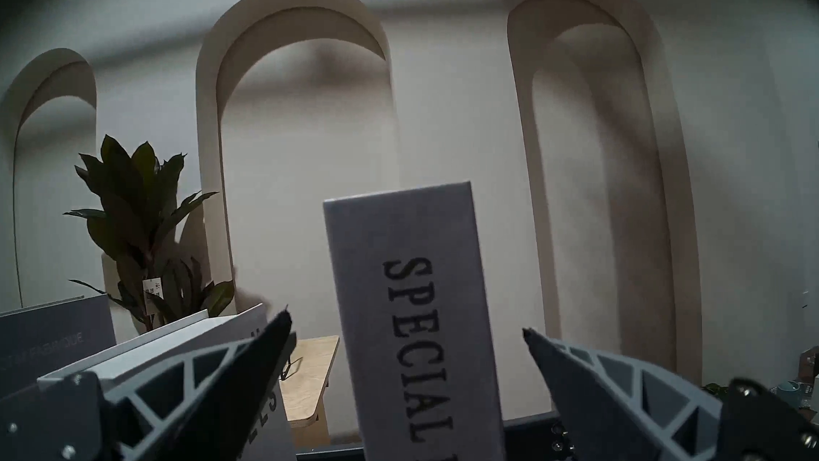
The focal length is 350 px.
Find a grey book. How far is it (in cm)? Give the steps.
Position in the image: (404, 251)
Endpoints: (356, 407), (497, 387)
Apparent size = √((497 − 356)² + (407 − 387)²) = 142 px
Real size ≈ 3.9 cm
Depth = focal length × real size ÷ apparent size = 350 × 3.9 ÷ 142 = 9.6 cm
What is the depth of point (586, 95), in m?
1.611
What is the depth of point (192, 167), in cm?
130.4
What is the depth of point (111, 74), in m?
1.276
